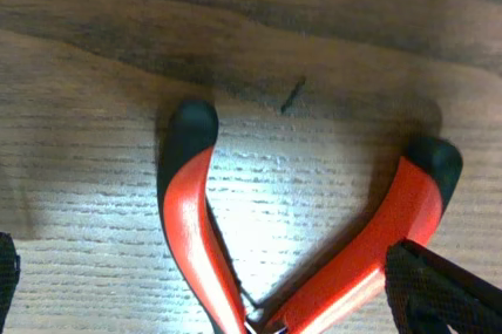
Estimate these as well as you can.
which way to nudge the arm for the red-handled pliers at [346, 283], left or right right
